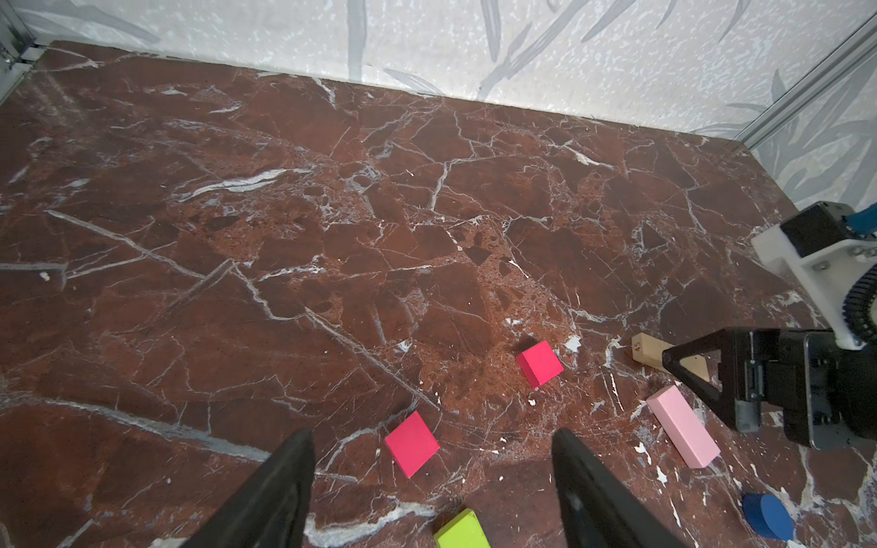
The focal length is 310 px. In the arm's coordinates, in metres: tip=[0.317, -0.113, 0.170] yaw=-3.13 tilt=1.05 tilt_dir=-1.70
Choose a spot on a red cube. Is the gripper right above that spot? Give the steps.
Red cube: at (412, 444)
Going straight down, the gripper lands at: (382, 471)
Error right in the image ≈ 0.018 m
Error up in the image ≈ 0.016 m
Image right, in the arm's axes = (cos(yaw), sin(yaw)) = (cos(-3.13), sin(-3.13)) = (-1.000, -0.012)
Image up, in the arm's axes = (-sin(yaw), cos(yaw)) = (0.012, -1.000)
Move = error right * image right + error up * image up = 0.018 * (-1.000, -0.012) + 0.016 * (0.012, -1.000) = (-0.018, -0.016) m
New position = tip + move = (0.317, -0.113) + (-0.018, -0.016) = (0.299, -0.129) m
Distance to move = sqrt((-0.018)^2 + (-0.016)^2) = 0.024 m
Lined up (within 0.02 m)? 0.024 >= 0.02, so no
